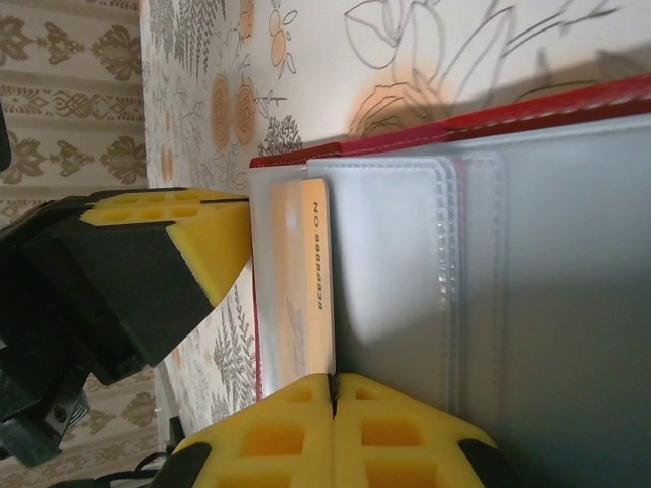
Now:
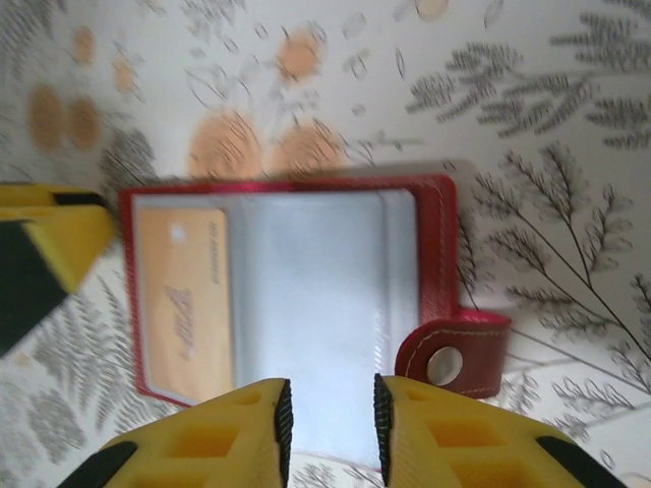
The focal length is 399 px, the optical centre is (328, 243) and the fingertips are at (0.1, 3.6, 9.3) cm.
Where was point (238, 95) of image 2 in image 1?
[418, 34]
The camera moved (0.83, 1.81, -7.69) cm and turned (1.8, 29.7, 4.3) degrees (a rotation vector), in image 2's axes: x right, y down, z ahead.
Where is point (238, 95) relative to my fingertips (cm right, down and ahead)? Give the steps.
Same point in image 1: (418, 34)
Lens distortion: small
Corrected for the turn = (418, 34) rotated by (-1.8, -29.7, -4.3) degrees = (190, 46)
Shift in y = 46 − 95 = -49 px
Pixels from centre = 46 − 243 = -197 px
Depth = (focal length × move down − pixels from centre × move ahead) / shift = (399 × 1.81 − (-197) × (-7.69)) / (-49) = (722.19 − 1514.93) / (-49) = -792.74 / (-49) = 16.2 cm
Right of the camera = (x − centre x) × depth / focal length = (238 − 328) × 16.2 / 399 = -3.7 cm
Down from the camera = (y − centre y) × depth / focal length = (95 − 243) × 16.2 / 399 = -6.0 cm
Offset = (right, down, depth) − fingertips = (-3.7, -6.0, 16.2) − (0.1, 3.6, 9.3) = (-3.8, -9.6, 6.9) cm
If I closed now, would that point be between the fingertips? no
